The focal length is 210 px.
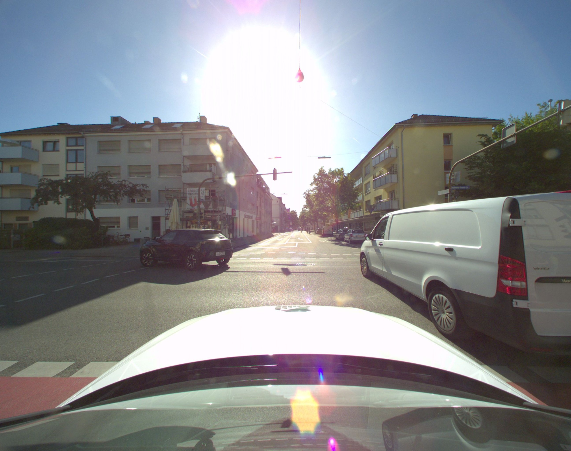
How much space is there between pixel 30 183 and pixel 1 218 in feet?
19.1

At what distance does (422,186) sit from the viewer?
22299 millimetres

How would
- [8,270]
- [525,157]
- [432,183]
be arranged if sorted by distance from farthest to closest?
1. [432,183]
2. [525,157]
3. [8,270]

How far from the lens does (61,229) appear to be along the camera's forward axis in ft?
58.1

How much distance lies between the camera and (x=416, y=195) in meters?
22.3

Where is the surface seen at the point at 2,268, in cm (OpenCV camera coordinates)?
(-1229, 187, 916)

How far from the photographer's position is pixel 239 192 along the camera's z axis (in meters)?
28.1

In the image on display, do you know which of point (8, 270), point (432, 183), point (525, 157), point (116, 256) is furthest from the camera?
point (432, 183)

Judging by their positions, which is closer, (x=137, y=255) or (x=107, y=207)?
(x=137, y=255)

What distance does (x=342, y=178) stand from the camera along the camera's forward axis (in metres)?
29.2

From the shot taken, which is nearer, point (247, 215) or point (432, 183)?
point (432, 183)

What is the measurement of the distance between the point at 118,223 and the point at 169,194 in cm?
837

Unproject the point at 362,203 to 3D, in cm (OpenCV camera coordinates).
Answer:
(1365, -380, 4011)

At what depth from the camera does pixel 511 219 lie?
2.10 m

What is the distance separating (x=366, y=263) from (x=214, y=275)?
4.77 metres

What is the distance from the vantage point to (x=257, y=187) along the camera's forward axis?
42.0m

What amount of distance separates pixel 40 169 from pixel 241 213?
22.6 meters

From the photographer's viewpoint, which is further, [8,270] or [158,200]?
[158,200]

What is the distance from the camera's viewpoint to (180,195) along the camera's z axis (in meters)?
23.4

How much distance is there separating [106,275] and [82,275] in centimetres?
83

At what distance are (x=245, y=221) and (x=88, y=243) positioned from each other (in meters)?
17.4

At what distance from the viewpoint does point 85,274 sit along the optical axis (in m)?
7.23

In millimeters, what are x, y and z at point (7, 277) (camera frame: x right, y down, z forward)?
(-9221, 1713, 6996)
